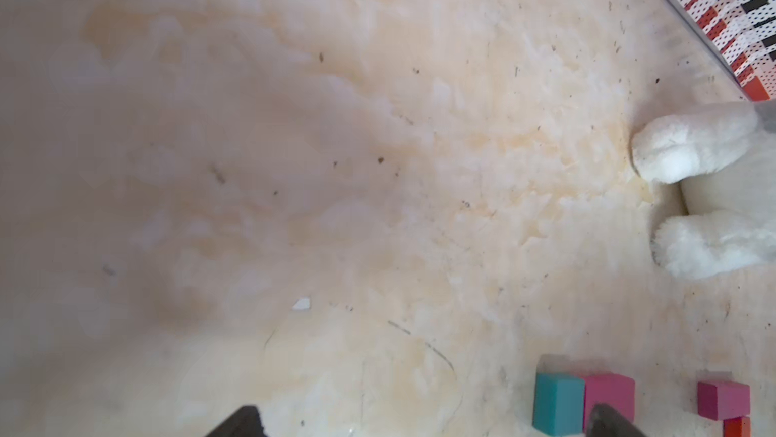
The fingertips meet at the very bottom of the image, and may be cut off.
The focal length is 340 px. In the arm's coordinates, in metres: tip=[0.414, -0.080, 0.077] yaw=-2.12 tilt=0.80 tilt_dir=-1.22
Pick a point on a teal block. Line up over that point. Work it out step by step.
Teal block: at (556, 418)
Where the gripper would land: (342, 372)
Offset right in the image ≈ 0.124 m
Offset up in the image ≈ -0.038 m
Image right, in the arm's axes = (cos(yaw), sin(yaw)) = (cos(-2.12), sin(-2.12)) = (-0.522, -0.853)
Image up, in the arm's axes = (-sin(yaw), cos(yaw)) = (0.853, -0.522)
Move = offset right × image right + offset up × image up = 0.124 × (-0.522, -0.853) + (-0.038) × (0.853, -0.522) = (-0.097, -0.086) m
Goal = tip + move = (0.414, -0.080) + (-0.097, -0.086) = (0.317, -0.166) m
Length of the move = √((-0.097)² + (-0.086)²) = 0.130 m
Lined up before the move (within 0.02 m)? 0.130 ≥ 0.02, so no
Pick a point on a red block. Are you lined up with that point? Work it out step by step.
Red block: at (734, 426)
Where the gripper would land: (342, 372)
Offset right in the image ≈ 0.416 m
Offset up in the image ≈ -0.105 m
Image right, in the arm's axes = (cos(yaw), sin(yaw)) = (cos(-2.12), sin(-2.12)) = (-0.522, -0.853)
Image up, in the arm's axes = (-sin(yaw), cos(yaw)) = (0.853, -0.522)
Move = offset right × image right + offset up × image up = 0.416 × (-0.522, -0.853) + (-0.105) × (0.853, -0.522) = (-0.307, -0.300) m
Goal = tip + move = (0.414, -0.080) + (-0.307, -0.300) = (0.107, -0.380) m
Length of the move = √((-0.307)² + (-0.300)²) = 0.429 m
Lined up (within 0.02 m)? 0.429 ≥ 0.02, so no
